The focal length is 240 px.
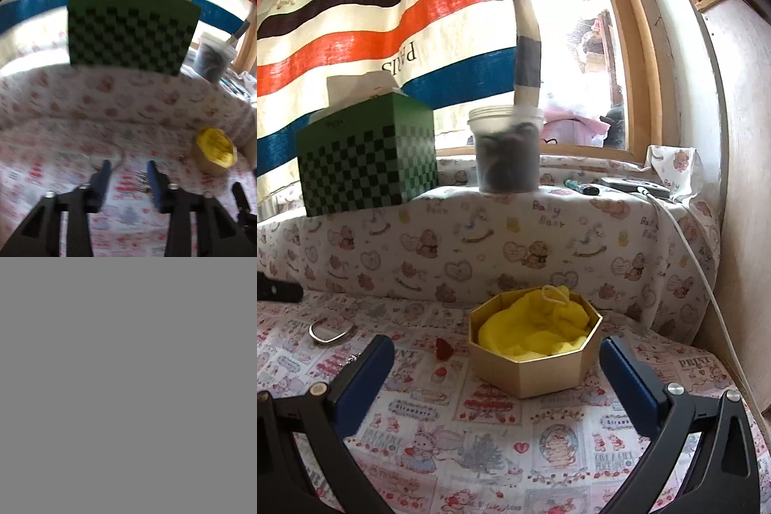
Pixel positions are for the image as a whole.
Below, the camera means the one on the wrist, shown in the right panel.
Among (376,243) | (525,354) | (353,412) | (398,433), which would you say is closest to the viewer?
(353,412)

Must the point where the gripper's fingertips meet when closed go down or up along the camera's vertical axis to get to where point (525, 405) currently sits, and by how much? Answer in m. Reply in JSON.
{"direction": "down", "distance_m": 0.078}

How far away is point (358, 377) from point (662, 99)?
493 mm

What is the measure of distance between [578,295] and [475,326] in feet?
0.369

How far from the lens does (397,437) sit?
0.130m

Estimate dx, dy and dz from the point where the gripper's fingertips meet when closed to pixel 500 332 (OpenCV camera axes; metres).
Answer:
(-0.006, 0.033, 0.103)

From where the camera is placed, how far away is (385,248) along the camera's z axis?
293 mm

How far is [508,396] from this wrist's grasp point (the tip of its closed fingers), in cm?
9.3

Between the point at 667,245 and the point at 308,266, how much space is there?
54.4 centimetres

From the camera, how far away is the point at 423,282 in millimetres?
310

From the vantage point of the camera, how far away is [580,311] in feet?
0.750

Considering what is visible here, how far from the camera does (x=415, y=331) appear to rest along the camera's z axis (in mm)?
259

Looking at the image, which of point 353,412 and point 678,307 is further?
point 678,307

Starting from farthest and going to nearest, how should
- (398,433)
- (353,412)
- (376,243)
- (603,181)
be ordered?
(603,181) → (376,243) → (398,433) → (353,412)

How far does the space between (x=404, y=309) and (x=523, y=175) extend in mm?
231

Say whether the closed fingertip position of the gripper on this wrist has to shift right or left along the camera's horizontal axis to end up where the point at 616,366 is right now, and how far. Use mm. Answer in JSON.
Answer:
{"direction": "right", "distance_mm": 50}

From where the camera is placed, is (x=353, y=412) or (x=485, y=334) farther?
(x=485, y=334)

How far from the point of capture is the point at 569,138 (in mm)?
407

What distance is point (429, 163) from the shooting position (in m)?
0.315

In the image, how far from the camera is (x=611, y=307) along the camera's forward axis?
0.309 metres

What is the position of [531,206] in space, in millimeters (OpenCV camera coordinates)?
(19, -55, 259)

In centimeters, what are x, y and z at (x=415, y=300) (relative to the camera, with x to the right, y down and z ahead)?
(-13.9, 6.1, 31.8)

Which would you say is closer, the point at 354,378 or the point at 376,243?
the point at 354,378

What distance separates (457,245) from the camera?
28.6cm

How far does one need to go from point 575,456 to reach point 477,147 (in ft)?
1.047

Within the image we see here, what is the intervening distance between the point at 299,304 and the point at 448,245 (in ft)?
0.954

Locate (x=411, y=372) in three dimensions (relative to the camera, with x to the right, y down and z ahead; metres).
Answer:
(-0.098, 0.111, 0.198)
